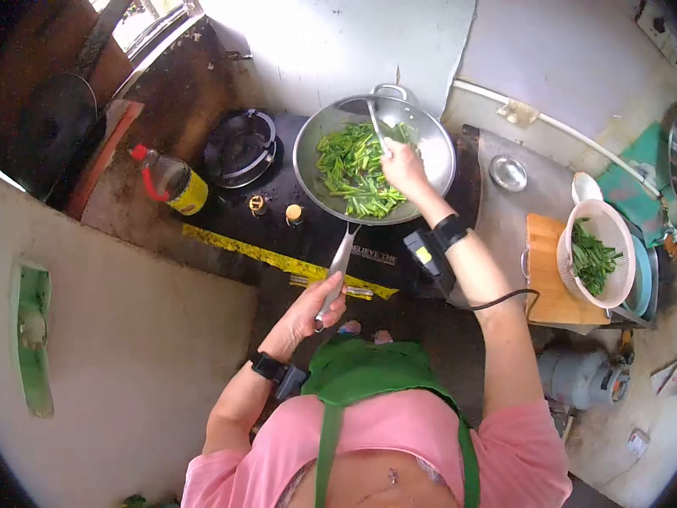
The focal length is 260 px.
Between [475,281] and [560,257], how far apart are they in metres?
0.378

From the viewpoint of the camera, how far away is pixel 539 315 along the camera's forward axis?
1.608 ft

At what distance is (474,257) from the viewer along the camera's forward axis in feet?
1.013

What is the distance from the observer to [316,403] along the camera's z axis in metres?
0.244

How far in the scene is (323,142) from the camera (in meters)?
0.586

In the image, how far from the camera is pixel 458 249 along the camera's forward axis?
315 millimetres

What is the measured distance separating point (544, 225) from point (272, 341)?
70.1cm

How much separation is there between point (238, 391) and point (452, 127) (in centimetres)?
83.9

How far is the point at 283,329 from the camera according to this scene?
0.394 m

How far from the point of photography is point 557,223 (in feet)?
1.738

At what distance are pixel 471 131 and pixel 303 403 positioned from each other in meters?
0.788

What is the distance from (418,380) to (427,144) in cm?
53.2

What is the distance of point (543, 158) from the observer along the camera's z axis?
60.7cm

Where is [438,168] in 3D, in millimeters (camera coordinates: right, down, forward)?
(226, -193, 536)

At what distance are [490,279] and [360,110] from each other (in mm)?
505

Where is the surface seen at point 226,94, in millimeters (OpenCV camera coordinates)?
(-363, -509, 663)

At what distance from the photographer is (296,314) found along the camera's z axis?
1.331ft

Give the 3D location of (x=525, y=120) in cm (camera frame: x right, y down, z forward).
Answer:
(49.2, -35.2, 48.4)
